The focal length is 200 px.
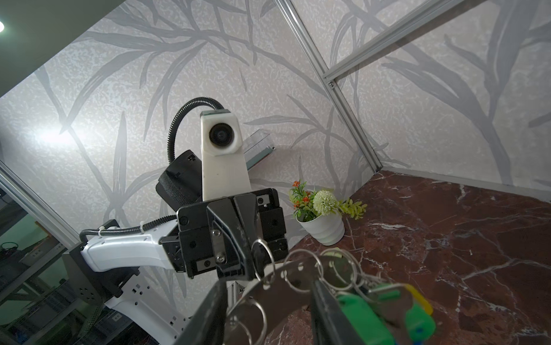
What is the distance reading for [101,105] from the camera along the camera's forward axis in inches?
24.66

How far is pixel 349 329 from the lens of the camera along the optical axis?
2.54 inches

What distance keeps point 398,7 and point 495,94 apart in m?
0.246

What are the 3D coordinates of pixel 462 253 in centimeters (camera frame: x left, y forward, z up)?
(-36.1, 40.4, -14.7)

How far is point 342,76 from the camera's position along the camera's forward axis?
70.9cm

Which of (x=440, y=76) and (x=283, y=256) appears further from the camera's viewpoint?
(x=440, y=76)

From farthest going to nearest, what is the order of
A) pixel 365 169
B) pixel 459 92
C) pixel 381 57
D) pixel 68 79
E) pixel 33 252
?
pixel 33 252
pixel 365 169
pixel 68 79
pixel 381 57
pixel 459 92

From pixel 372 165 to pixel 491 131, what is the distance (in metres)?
0.412

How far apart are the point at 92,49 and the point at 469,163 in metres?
1.112

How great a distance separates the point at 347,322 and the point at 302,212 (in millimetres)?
566

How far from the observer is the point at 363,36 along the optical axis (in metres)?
0.544

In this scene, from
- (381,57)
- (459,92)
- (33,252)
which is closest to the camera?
(459,92)

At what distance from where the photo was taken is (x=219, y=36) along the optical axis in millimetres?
679

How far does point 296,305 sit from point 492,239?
1.620 ft

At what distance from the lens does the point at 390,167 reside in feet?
2.561

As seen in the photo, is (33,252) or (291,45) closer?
(291,45)

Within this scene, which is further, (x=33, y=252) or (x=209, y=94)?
(x=33, y=252)

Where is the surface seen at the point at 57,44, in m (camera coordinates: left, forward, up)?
(0.653, 0.571, 0.361)

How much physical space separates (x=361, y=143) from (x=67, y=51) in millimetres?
1037

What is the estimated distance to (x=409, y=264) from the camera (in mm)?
447

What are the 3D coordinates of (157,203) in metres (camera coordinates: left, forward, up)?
(0.430, 0.706, -0.107)

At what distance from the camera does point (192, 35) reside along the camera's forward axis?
661 mm

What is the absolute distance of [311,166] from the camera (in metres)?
0.816
